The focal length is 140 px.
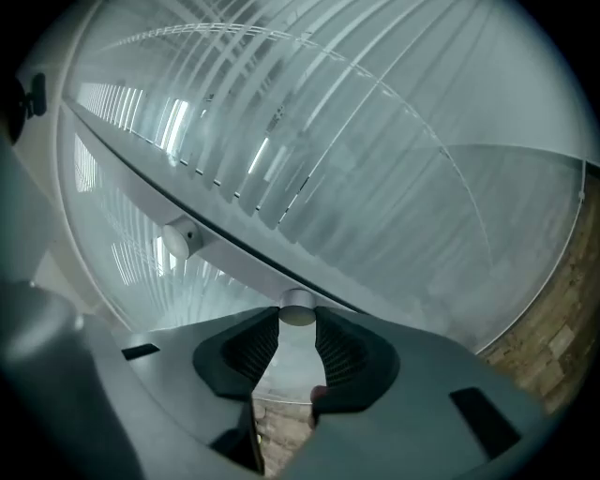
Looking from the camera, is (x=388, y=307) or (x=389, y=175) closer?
(x=389, y=175)

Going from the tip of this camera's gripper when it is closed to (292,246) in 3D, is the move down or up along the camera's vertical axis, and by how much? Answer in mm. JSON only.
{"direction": "up", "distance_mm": 46}

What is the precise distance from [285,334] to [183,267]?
194 millimetres

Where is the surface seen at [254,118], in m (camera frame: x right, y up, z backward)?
(-0.031, 0.083, -0.079)

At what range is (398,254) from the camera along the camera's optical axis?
0.369ft

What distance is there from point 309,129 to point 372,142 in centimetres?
4.3

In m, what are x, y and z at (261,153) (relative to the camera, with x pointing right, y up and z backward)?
(-0.027, 0.061, -0.092)

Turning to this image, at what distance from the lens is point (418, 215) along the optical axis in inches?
3.72

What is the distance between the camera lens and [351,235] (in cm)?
11.3

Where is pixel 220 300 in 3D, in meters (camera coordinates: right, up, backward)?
(-0.120, -0.097, -0.192)

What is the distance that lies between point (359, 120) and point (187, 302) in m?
0.353

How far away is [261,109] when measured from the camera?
0.076m

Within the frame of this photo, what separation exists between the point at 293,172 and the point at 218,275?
154mm

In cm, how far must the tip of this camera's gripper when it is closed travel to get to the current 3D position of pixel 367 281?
7.8

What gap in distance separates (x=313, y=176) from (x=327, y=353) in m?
0.128

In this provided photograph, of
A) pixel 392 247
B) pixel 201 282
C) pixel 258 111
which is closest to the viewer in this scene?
pixel 258 111

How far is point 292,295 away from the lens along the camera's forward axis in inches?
4.23

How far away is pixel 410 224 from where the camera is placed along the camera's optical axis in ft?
0.328

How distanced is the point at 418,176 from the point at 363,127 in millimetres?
54

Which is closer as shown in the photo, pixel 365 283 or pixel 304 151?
pixel 304 151

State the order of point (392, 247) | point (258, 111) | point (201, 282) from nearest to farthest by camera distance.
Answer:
1. point (258, 111)
2. point (392, 247)
3. point (201, 282)

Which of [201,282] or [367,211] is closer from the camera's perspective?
[367,211]

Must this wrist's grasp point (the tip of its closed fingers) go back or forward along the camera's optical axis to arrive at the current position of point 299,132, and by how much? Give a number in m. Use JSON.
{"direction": "back", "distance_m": 0.024}

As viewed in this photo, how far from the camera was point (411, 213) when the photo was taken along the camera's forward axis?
0.096 meters

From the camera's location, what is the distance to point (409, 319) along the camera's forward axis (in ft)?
0.483

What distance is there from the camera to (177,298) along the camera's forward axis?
218 mm

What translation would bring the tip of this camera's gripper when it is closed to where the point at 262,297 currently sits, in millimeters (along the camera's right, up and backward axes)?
(-41, -25, -66)
